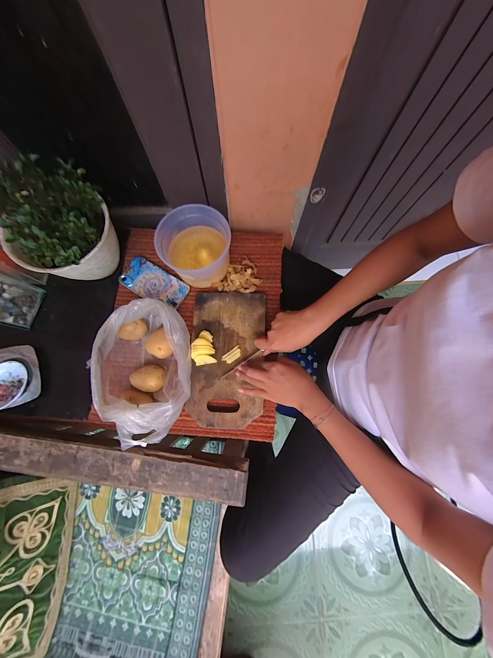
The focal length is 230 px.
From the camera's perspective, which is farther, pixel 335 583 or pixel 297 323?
pixel 335 583

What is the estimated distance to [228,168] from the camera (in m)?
0.44

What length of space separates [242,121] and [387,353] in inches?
16.29

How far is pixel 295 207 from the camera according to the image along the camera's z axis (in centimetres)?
54.5

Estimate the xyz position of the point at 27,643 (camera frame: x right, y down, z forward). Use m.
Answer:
(-0.473, 0.677, 0.495)

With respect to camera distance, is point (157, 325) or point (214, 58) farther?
point (157, 325)

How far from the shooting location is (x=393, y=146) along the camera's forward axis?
493 mm

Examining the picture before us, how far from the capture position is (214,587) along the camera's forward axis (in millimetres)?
585

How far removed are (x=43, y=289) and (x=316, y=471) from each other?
670mm

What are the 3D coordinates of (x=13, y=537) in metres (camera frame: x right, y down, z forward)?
(-0.501, 0.450, 0.494)

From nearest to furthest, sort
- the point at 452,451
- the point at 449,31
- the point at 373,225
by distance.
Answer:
1. the point at 452,451
2. the point at 449,31
3. the point at 373,225

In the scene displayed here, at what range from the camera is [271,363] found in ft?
1.35

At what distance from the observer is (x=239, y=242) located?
21.27 inches

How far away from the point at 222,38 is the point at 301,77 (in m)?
0.11

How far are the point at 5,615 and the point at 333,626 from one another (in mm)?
961

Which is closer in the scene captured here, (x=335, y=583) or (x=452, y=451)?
(x=452, y=451)

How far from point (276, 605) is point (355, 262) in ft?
4.25

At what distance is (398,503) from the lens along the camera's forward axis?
28.3 centimetres

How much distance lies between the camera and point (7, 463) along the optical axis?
0.41 m

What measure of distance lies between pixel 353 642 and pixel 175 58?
5.122 ft

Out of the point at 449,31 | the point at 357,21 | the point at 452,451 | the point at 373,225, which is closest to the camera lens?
the point at 452,451

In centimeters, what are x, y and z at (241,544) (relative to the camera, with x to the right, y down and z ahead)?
(-0.9, 38.3, 40.8)

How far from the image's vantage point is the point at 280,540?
1.327 feet
